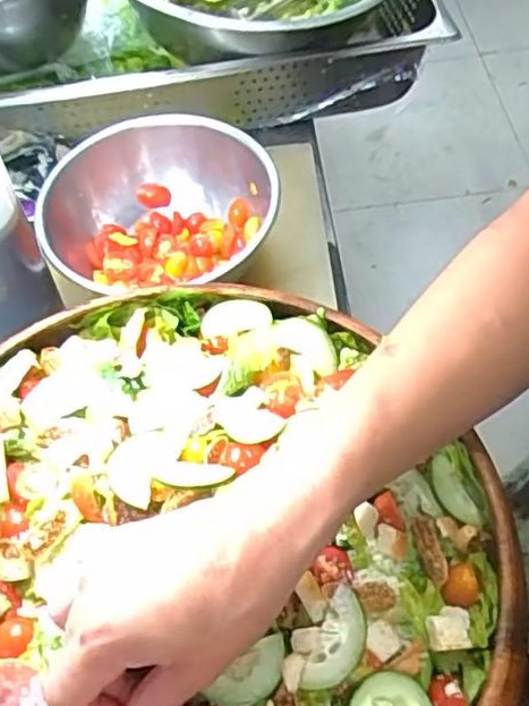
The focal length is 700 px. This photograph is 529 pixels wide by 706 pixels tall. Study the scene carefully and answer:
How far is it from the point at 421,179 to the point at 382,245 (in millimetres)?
268

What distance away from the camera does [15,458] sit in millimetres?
423

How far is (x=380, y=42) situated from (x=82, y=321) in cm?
42.2

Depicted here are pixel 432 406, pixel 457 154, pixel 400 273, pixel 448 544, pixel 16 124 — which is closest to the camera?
pixel 432 406

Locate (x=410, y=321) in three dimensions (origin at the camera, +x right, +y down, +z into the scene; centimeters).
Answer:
(7.8, -1.7, 37.7)

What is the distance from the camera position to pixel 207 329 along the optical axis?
0.48 m

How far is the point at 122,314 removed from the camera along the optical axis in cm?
48.7

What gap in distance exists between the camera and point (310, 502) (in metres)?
0.32

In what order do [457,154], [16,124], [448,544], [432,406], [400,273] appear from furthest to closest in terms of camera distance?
[457,154] > [400,273] > [16,124] > [448,544] > [432,406]

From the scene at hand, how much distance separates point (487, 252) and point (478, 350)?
0.06 m

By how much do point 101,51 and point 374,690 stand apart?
68.1 cm

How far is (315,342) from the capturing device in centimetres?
45.8

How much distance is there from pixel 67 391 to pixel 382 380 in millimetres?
208

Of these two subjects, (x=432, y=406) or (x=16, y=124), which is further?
(x=16, y=124)

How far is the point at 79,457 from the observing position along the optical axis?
0.42 m

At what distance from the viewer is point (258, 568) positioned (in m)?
0.30

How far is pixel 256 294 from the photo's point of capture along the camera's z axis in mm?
480

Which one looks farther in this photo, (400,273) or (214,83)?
(400,273)

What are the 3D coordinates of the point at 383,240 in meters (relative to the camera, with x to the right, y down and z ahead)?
(0.300, -0.283, 1.771)

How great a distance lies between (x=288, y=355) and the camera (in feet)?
1.47

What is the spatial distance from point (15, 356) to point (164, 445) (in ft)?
0.42

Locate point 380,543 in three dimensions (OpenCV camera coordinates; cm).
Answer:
(6.2, 10.3, 38.3)
